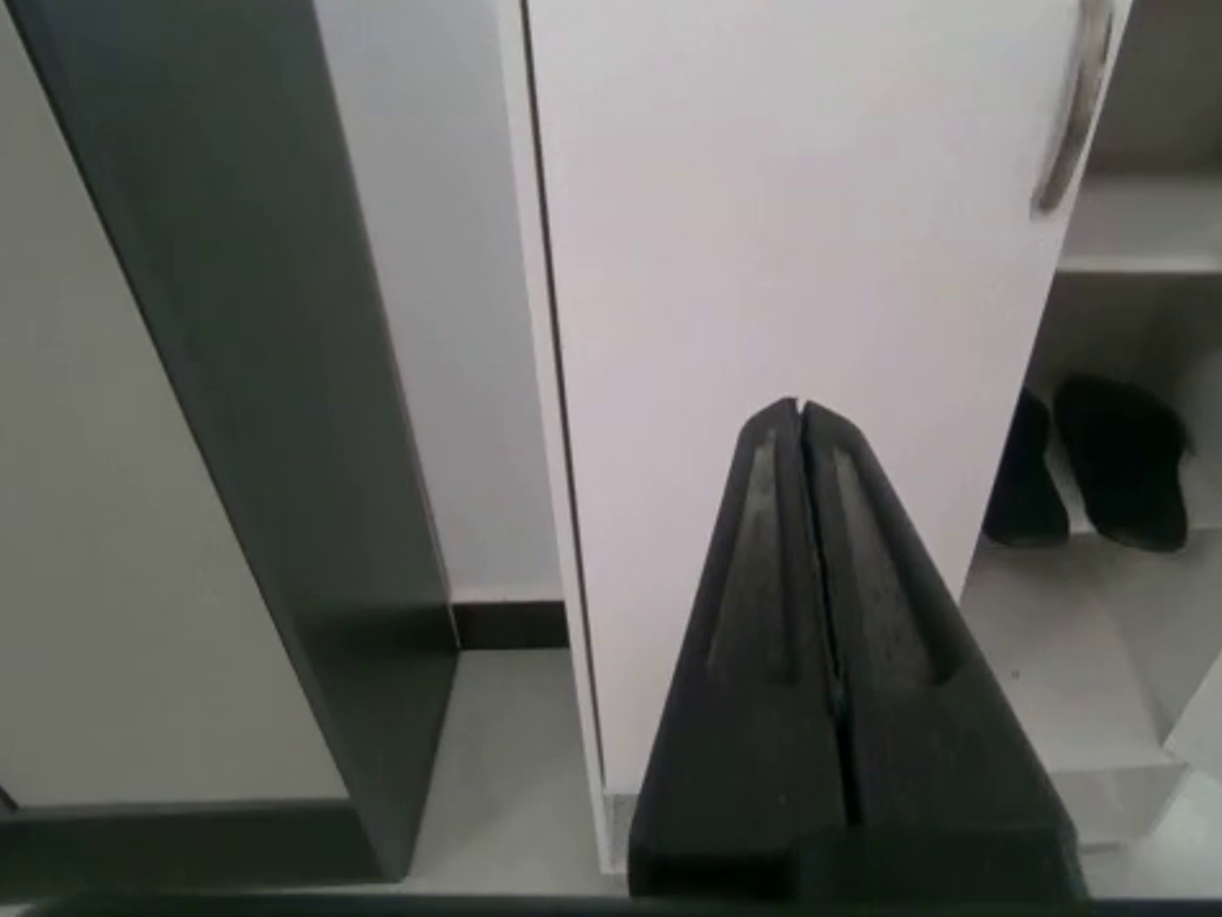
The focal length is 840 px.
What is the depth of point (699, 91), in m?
0.38
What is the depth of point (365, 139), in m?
0.67
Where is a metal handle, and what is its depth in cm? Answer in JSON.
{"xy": [1056, 170], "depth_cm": 41.6}
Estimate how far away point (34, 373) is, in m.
0.44
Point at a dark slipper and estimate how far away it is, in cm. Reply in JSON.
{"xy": [1120, 425], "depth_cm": 71.1}
